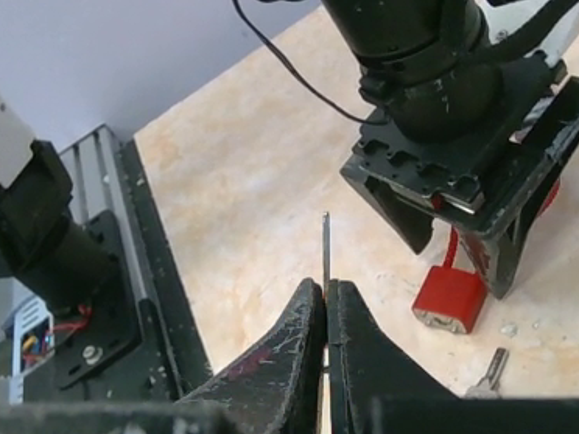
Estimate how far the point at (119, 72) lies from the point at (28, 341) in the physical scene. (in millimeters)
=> 368 mm
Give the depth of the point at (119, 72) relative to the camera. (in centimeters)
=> 76.8 cm
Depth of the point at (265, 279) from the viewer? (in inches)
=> 17.6 in
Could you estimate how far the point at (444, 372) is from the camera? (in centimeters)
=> 32.4 cm
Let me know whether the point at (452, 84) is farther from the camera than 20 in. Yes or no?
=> No
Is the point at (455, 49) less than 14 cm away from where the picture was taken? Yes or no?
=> No
